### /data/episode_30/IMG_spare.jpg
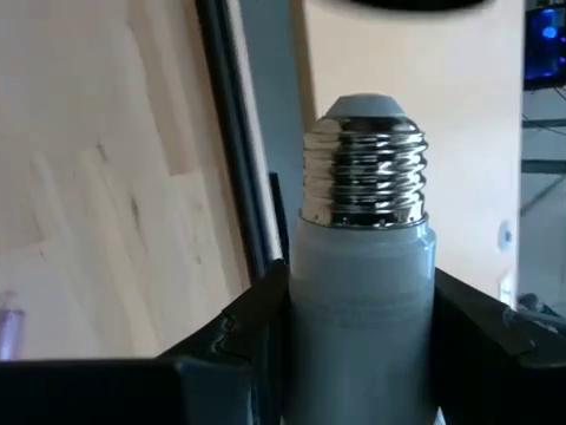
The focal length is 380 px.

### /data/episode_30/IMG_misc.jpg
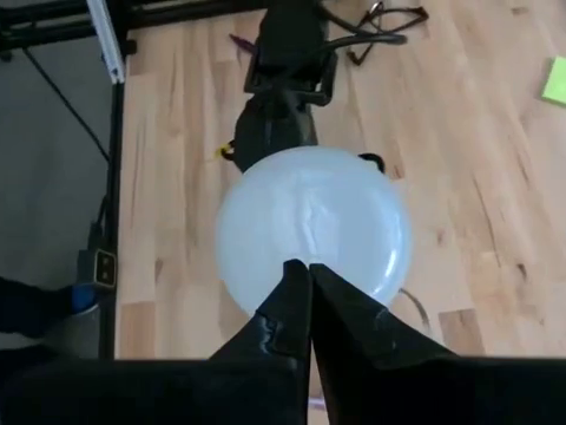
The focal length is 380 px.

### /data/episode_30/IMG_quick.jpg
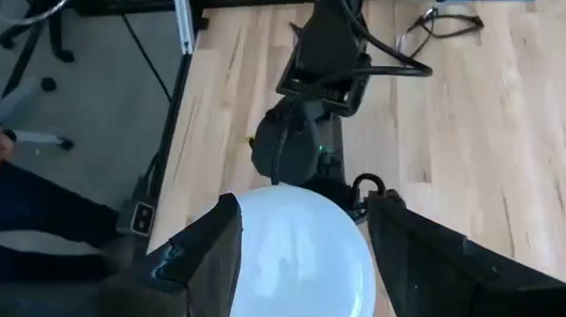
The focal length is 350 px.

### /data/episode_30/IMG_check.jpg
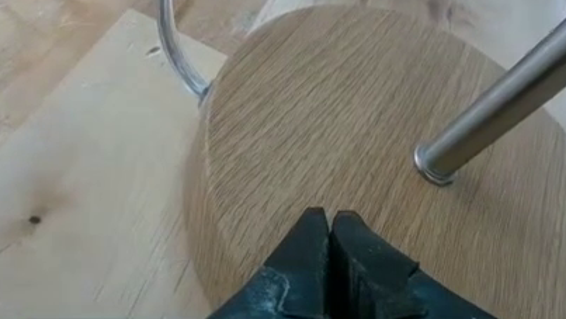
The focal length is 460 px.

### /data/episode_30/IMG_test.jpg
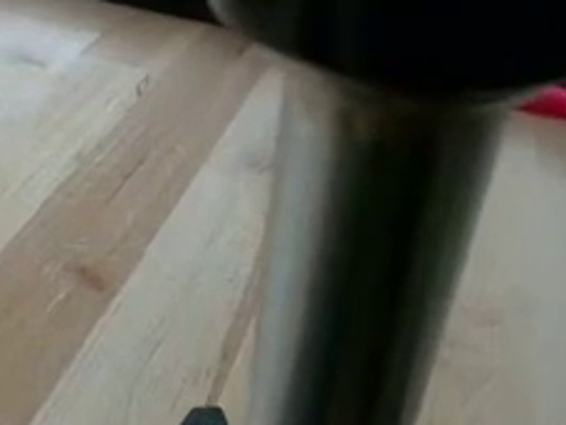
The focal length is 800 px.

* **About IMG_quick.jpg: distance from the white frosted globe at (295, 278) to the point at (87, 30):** 1989 millimetres
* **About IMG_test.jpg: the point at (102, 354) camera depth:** 203 millimetres
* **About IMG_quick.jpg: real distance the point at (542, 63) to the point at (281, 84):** 431 millimetres
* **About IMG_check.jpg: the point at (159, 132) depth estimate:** 138 millimetres
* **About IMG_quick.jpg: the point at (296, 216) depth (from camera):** 185 millimetres
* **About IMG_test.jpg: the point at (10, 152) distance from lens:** 269 millimetres
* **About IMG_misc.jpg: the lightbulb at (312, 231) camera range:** 172 millimetres
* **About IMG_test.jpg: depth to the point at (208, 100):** 319 millimetres
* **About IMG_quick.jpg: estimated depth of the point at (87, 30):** 1732 millimetres
